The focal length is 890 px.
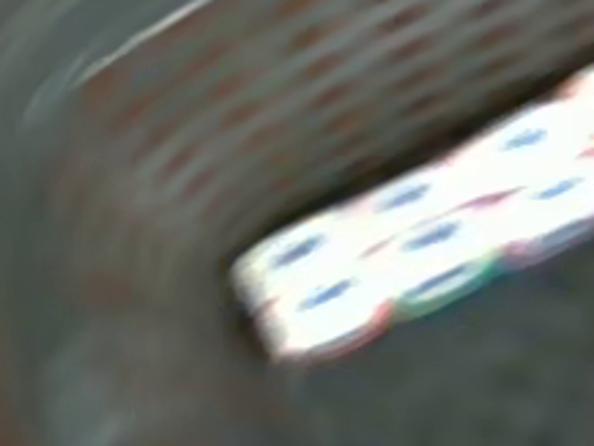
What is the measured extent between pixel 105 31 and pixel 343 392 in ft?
0.819

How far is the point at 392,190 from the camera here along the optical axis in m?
0.428

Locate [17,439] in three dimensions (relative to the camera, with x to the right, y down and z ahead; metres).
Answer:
(-0.077, 0.060, 0.235)

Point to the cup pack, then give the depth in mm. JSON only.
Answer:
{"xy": [570, 149], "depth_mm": 430}

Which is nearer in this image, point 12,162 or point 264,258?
point 12,162

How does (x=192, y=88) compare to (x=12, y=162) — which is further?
(x=192, y=88)

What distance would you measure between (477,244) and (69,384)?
0.750ft

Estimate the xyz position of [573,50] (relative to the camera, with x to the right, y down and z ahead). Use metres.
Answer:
(0.122, -0.077, 0.438)

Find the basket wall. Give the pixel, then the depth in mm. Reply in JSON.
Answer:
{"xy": [78, 409], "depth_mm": 248}

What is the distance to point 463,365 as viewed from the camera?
0.464 metres

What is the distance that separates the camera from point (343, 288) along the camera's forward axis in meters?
0.413

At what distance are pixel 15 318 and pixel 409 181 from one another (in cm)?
22.8

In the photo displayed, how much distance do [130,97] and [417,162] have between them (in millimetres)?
164

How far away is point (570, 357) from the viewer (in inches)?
18.02

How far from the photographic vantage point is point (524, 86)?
17.48 inches

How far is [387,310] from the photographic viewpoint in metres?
0.426

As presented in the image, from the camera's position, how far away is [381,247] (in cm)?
41.9

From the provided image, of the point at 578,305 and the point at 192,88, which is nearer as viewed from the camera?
the point at 192,88

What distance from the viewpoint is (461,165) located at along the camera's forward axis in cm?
43.1
